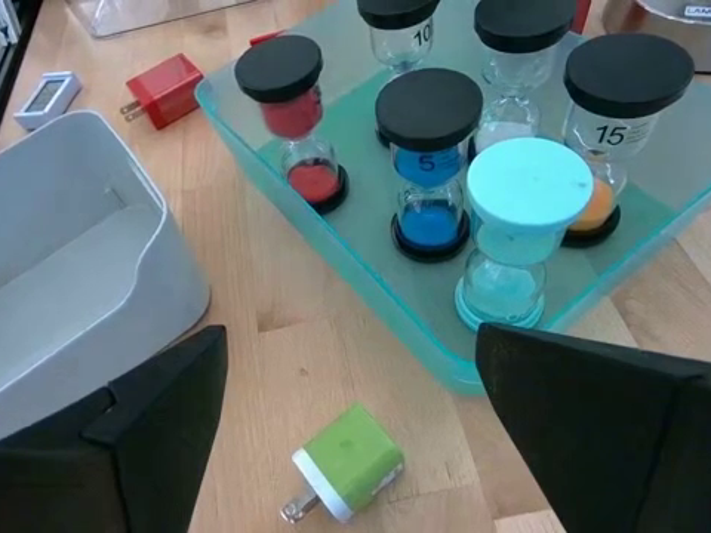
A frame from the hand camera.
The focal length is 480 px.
### Is distance camera to the spot at [439, 480] smaller than 44 cm?
yes

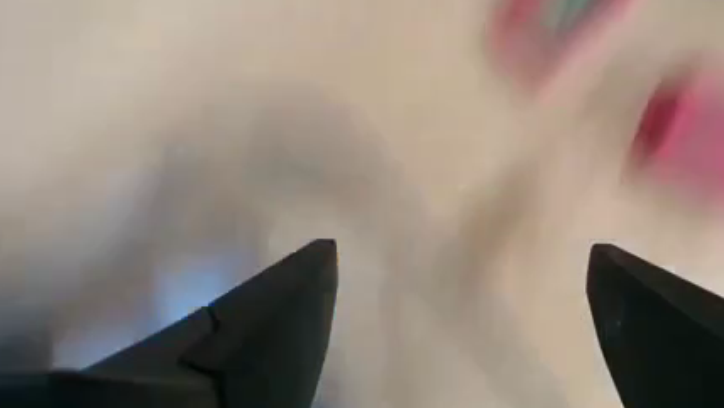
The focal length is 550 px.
### Is distance camera to the spot at [227, 173] smaller than 20 cm?
no

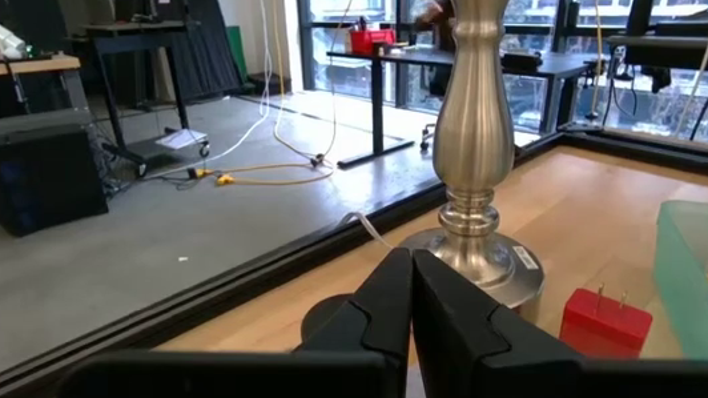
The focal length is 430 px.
### Is distance camera to the spot at [155, 196] smaller than 660 cm?
yes

